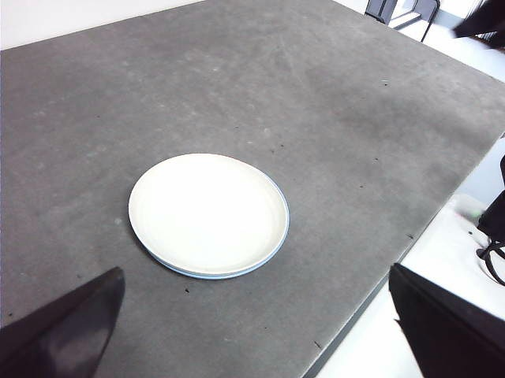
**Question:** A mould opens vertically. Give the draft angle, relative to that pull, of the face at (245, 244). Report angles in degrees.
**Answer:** 85

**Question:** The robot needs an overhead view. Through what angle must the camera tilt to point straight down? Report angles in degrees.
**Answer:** 42

